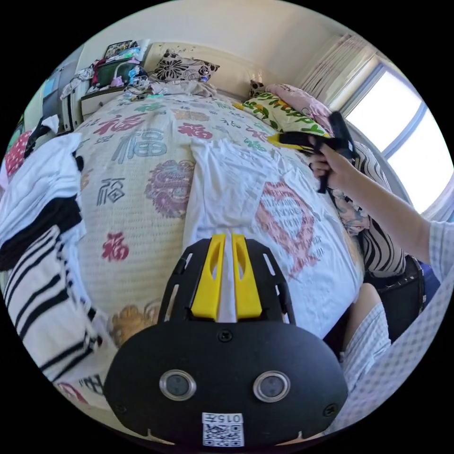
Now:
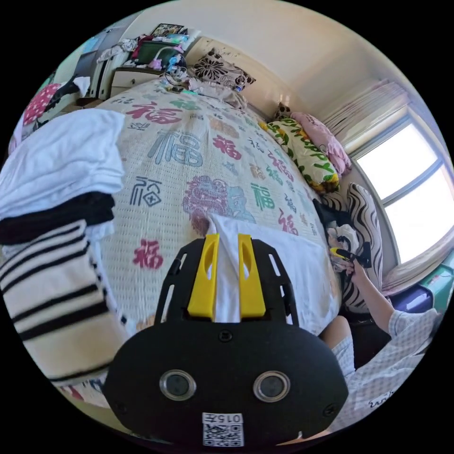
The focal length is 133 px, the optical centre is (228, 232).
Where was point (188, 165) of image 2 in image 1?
[151, 156]
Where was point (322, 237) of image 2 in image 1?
[327, 201]
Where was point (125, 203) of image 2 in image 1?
[93, 205]
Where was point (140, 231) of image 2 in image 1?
[106, 226]
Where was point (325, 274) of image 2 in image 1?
[338, 239]
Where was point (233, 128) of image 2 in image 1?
[202, 114]
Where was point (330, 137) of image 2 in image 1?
[310, 99]
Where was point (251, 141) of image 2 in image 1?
[225, 120]
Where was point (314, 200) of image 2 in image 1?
[311, 164]
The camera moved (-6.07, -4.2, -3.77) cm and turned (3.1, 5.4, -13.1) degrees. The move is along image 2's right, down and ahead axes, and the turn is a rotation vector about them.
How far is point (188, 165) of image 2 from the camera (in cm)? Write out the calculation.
Same point in image 1: (151, 156)
Lens distortion: too large to triangulate
Depth ≈ 26.7 cm
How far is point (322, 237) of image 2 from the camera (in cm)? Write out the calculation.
Same point in image 1: (327, 201)
Lens distortion: too large to triangulate
Depth ≈ 58.7 cm
